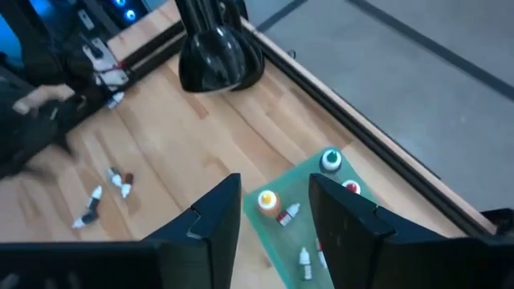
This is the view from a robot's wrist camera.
The distance from the fingertips to the green tray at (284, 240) is 379 mm.
